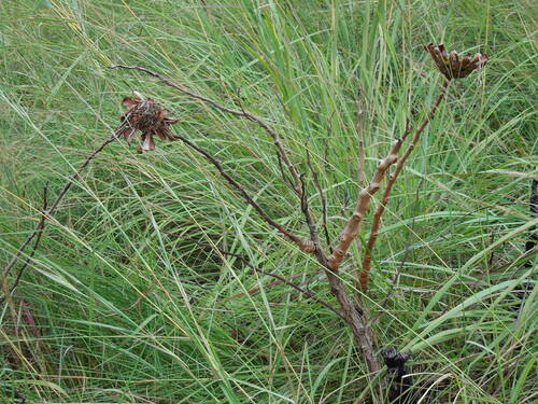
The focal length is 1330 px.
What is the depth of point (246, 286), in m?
2.229
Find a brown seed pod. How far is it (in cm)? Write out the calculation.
Location: (455, 61)
Edge pixels: (424, 47), (483, 66)
Size in pixels = sqrt((483 - 424)^2 + (66 - 47)^2) = 62 px
Physical size: about 8.5 cm
Depth = focal length * physical size / size in pixels = 1330 * 8.5 / 62 = 182.3 cm
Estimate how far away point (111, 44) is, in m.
2.573
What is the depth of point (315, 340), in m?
2.167
